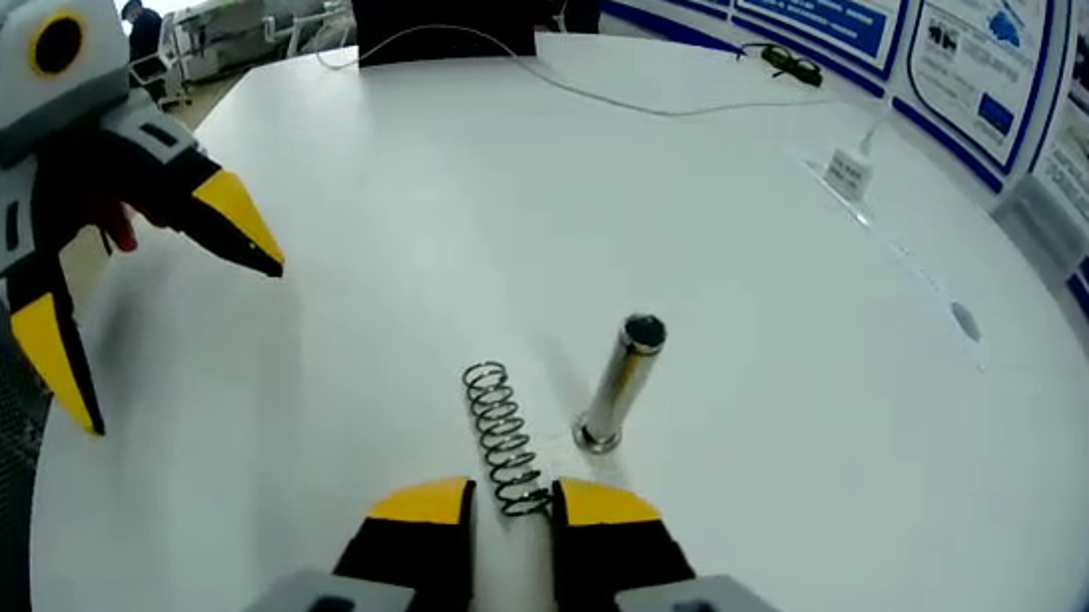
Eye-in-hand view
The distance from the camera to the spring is 14 centimeters.
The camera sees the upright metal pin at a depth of 11 centimeters.
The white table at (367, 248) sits 20 centimeters from the camera.
